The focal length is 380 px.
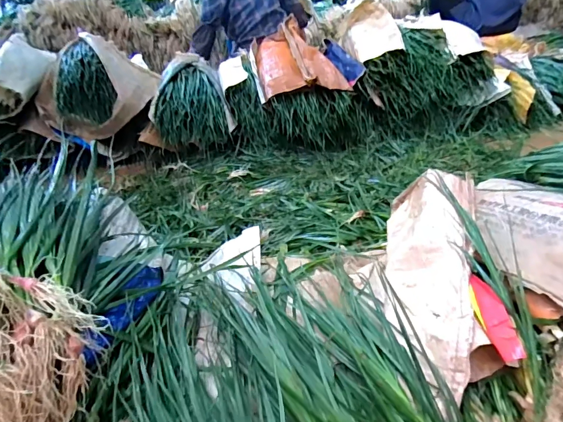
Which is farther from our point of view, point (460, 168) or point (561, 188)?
point (460, 168)

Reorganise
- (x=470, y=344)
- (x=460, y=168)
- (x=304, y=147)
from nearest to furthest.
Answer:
(x=470, y=344) → (x=460, y=168) → (x=304, y=147)

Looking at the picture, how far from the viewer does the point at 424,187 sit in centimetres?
85.9

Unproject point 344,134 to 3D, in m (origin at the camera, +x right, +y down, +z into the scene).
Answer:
(0.275, -0.334, 1.659)

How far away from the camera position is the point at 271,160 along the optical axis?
5.251 feet

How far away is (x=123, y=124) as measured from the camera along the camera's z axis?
1.608 metres

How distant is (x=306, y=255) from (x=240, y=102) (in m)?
0.875

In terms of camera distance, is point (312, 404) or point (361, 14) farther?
point (361, 14)

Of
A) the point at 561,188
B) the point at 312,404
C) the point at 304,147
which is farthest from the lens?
the point at 304,147

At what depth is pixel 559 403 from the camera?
524 mm

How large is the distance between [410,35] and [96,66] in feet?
4.475

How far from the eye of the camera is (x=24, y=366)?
0.380 meters

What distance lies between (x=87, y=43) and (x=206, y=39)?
28.80 inches

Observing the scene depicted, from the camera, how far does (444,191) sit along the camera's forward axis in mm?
785

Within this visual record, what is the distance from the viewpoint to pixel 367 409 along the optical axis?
541 millimetres

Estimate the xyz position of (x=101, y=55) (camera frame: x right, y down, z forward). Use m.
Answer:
(-0.790, -0.682, 1.677)

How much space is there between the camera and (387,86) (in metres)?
1.651

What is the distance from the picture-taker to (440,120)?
1.734m

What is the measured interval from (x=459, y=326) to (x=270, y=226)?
635 mm

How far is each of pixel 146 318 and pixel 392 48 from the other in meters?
1.489

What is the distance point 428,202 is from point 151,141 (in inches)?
48.63

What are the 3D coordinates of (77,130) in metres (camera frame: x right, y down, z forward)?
(-0.893, -0.355, 1.672)

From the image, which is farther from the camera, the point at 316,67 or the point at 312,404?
the point at 316,67
